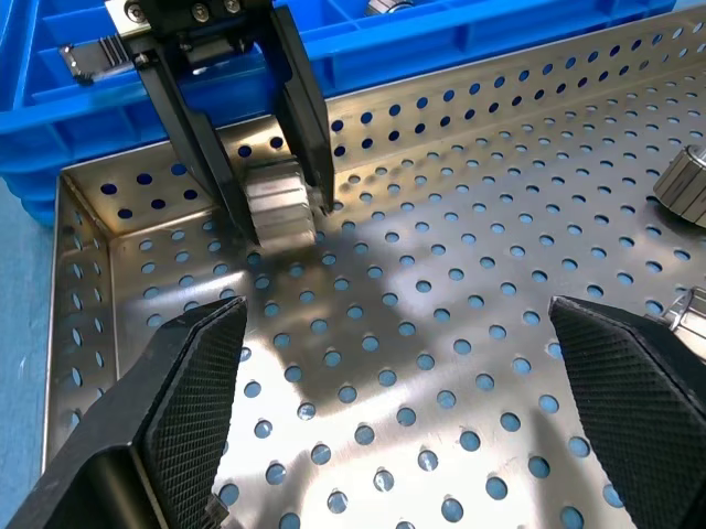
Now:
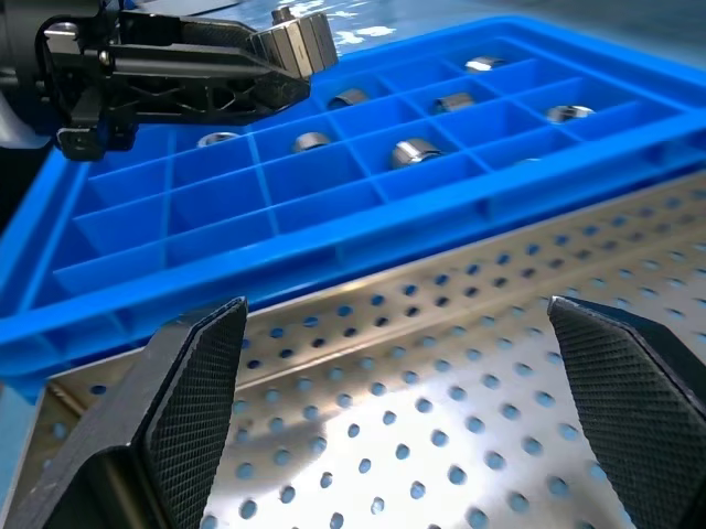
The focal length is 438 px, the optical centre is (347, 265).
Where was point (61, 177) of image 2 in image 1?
out of view
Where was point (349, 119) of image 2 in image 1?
out of view
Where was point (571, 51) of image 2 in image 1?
out of view
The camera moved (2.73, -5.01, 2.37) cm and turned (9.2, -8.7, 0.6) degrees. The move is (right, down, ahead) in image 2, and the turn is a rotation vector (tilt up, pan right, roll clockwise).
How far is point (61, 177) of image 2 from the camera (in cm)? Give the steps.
In image 1: out of view, so can't triangulate
Estimated depth ≈ 24.1 cm
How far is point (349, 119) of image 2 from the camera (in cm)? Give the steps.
In image 1: out of view, so can't triangulate
Estimated depth ≈ 28.6 cm
